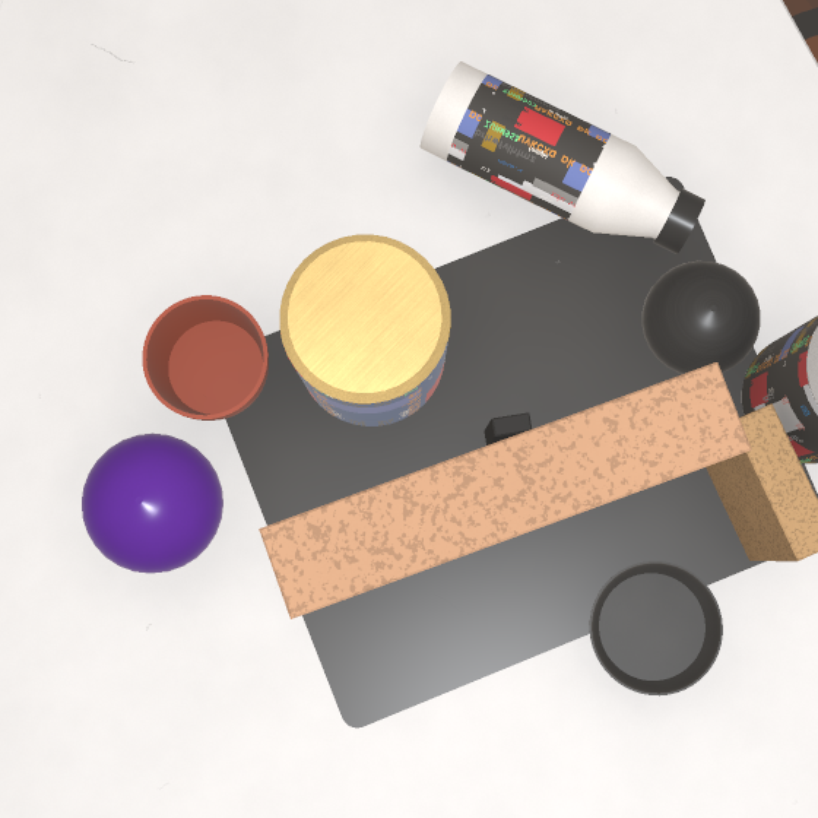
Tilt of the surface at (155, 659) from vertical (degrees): 90
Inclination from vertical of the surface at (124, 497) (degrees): 79
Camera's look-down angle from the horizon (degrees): 84
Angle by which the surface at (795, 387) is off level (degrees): 90
